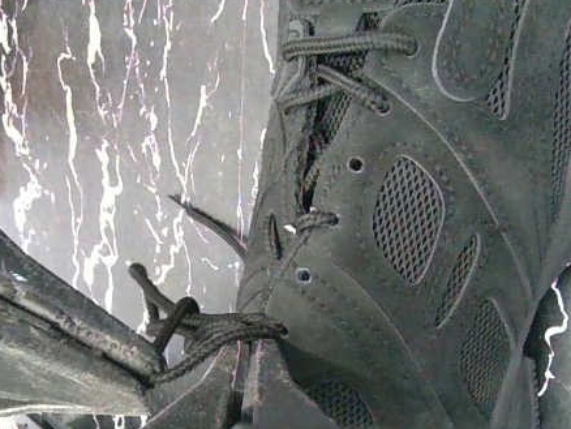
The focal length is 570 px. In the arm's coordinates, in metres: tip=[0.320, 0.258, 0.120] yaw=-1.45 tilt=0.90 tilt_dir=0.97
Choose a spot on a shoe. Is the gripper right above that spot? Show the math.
Shoe: pixel (468, 74)
Spot straight below the gripper: (250, 349)
Error right in the picture ≈ 0.034 m
Error up in the picture ≈ 0.067 m
Picture right, in the arm's axes = (cos(yaw), sin(yaw)) = (cos(-1.45), sin(-1.45)) = (0.121, -0.993)
Picture up, in the arm's axes = (-sin(yaw), cos(yaw)) = (0.993, 0.121)
Move = error right × picture right + error up × picture up = 0.034 × (0.121, -0.993) + 0.067 × (0.993, 0.121) = (0.071, -0.026) m
New position = tip + move = (0.320, 0.258) + (0.071, -0.026) = (0.391, 0.232) m
Distance to move = √(0.071² + (-0.026)²) = 0.076 m
Lined up (within 0.02 m)? 0.076 ≥ 0.02, so no
